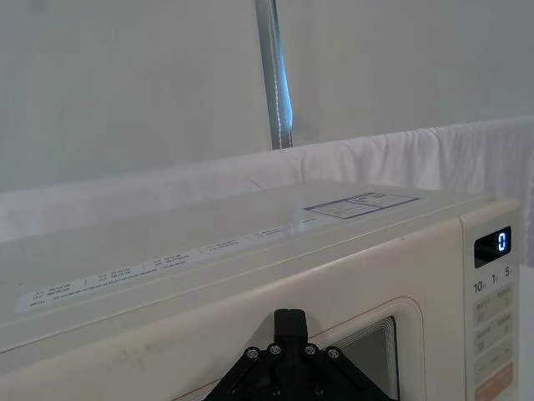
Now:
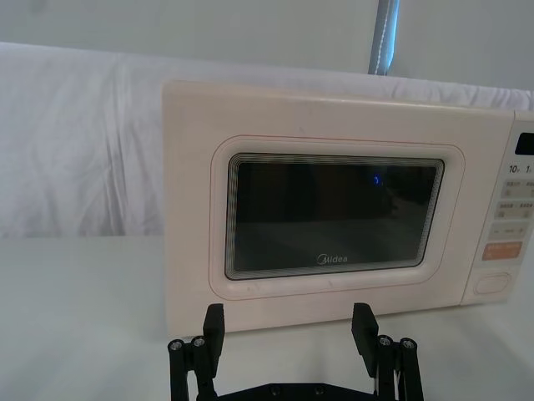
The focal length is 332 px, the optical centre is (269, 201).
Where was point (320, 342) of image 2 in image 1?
out of view
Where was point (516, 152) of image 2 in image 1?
[476, 266]
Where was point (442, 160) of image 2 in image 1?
[391, 316]
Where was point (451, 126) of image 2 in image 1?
[390, 272]
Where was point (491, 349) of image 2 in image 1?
out of view
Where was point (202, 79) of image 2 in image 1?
[51, 212]
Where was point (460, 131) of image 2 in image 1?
[403, 273]
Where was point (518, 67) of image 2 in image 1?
[413, 101]
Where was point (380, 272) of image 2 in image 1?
out of view
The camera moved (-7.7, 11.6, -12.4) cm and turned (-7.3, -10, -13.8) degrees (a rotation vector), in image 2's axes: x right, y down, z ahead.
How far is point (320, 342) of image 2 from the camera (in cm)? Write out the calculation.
Same point in image 1: out of view, so can't triangulate
Depth ≈ 35.2 cm
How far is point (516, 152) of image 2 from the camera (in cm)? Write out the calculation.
Same point in image 1: (476, 266)
Lens distortion: small
With the camera's turn undone = (476, 266) rotated by (7.3, 10, 13.8) degrees = (539, 288)
Disparity in y = 288 - 152 = 136 px
Pixels from centre = 288 - 201 = 87 px
Depth = (focal length × move down - pixels from centre × move ahead) / disparity = (332 × 11.6 - 87 × (-12.4)) / 136 = (3851.2 - (-1078.8)) / 136 = 4930 / 136 = 36.2 cm
